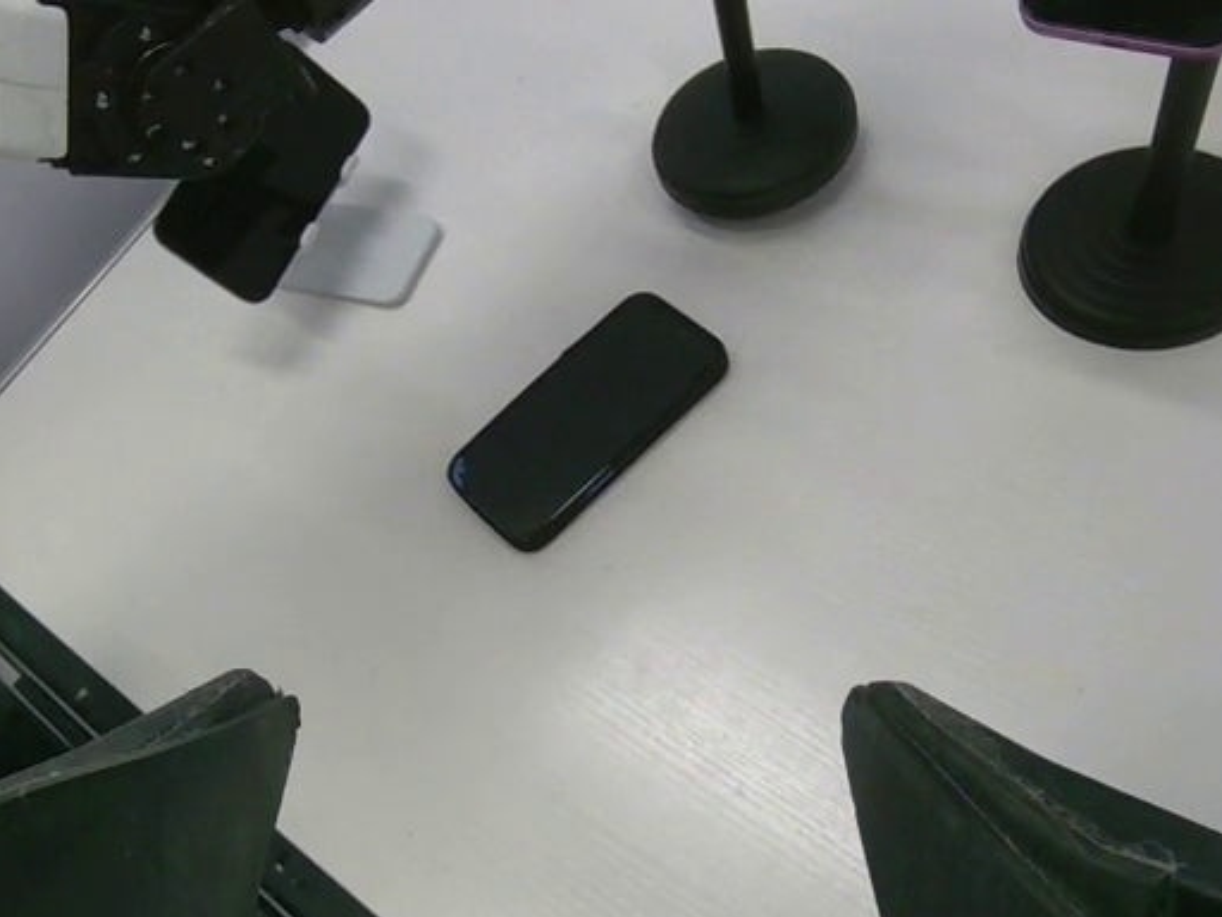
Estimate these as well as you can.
A vertical line starts at the photo's centre and slides sideways. To reach a side edge without ever crossing the stand located at (1156,232), which way should it slide, left or right?

left

With the gripper at the image centre, which of its sides is less likely to bump the stand located at (1156,232), right or left?

left

